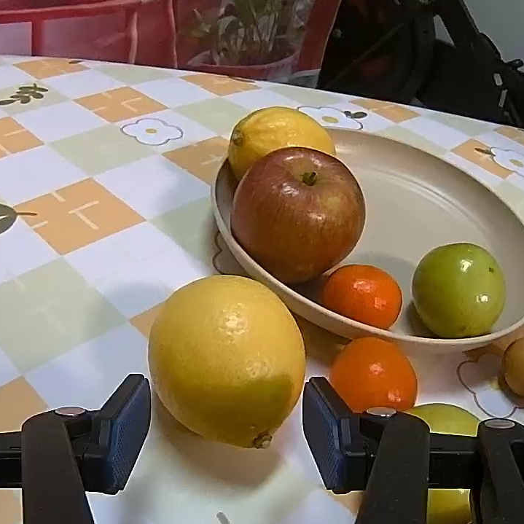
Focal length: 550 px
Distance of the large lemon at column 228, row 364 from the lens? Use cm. 17cm
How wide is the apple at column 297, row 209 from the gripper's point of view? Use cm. 6cm
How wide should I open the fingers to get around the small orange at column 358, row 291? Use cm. 4cm
